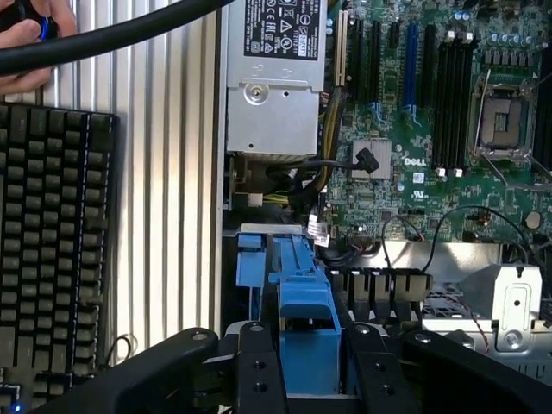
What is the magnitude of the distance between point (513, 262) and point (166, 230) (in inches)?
16.38

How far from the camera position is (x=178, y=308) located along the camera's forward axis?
41.4 cm

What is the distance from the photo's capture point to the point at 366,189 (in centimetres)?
39.4

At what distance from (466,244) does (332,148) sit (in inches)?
9.36

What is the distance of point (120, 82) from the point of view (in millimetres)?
384

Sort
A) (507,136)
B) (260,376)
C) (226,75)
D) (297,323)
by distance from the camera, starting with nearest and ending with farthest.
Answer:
(260,376) < (297,323) < (226,75) < (507,136)

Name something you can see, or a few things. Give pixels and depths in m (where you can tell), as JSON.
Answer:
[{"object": "green motherboard", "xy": [414, 172], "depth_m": 0.396}, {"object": "disk", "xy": [306, 320], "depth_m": 0.117}, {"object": "silver power supply", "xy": [276, 86], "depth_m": 0.231}, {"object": "thick black cable", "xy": [113, 35]}, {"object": "black keyboard", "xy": [52, 242], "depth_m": 0.365}]

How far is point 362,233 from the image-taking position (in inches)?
15.66

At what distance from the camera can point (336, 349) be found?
0.366 ft

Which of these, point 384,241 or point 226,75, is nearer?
point 226,75

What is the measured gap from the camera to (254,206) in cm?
30.1

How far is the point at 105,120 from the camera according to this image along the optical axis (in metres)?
0.360

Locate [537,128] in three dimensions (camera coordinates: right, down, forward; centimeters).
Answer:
(31.0, -9.7, 39.6)

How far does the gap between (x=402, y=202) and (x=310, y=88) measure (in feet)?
0.722

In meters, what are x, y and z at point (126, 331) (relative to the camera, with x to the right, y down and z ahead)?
(-0.183, 0.148, 0.413)

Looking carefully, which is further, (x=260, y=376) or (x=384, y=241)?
(x=384, y=241)

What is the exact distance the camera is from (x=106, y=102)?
38.5 cm

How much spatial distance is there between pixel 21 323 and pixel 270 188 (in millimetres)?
310
